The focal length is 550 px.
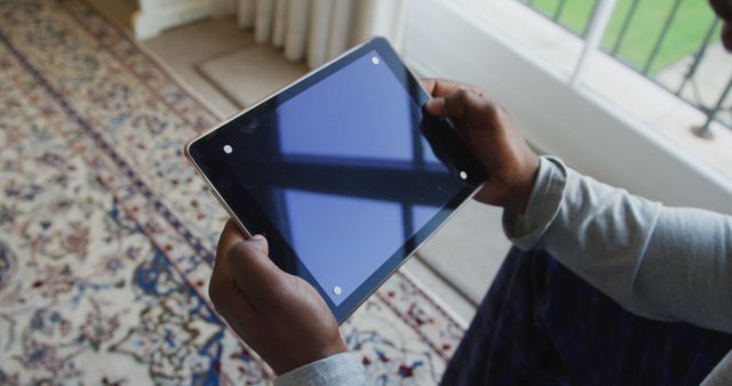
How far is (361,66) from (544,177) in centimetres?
25

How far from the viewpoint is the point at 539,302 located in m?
0.66

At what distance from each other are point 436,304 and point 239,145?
793mm

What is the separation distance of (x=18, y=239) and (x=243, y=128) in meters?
0.95

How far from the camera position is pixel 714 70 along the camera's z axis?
1557mm

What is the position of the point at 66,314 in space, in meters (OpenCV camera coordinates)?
(-0.60, 0.24, 1.09)

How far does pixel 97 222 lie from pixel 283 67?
31.8 inches

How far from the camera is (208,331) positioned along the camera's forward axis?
1.10m

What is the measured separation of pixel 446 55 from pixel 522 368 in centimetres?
123

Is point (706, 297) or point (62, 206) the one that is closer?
point (706, 297)

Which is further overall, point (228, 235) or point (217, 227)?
point (217, 227)

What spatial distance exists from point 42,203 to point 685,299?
4.27ft

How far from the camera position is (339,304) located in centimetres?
53

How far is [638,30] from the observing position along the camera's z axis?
1701 millimetres

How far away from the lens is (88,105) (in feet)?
5.07

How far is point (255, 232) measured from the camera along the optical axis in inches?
20.0

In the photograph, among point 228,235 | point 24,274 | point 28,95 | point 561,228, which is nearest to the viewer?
point 228,235

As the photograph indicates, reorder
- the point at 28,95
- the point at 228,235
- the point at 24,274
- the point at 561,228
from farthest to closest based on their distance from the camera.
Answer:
the point at 28,95 > the point at 24,274 > the point at 561,228 > the point at 228,235

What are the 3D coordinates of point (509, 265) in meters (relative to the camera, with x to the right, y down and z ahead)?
(0.19, 0.09, 0.71)

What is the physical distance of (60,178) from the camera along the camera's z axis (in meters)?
1.34

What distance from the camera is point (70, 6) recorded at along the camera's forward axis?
1885 mm

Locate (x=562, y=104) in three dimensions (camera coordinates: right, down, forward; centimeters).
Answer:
(54, -25, 152)

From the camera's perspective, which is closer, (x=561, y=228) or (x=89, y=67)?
(x=561, y=228)
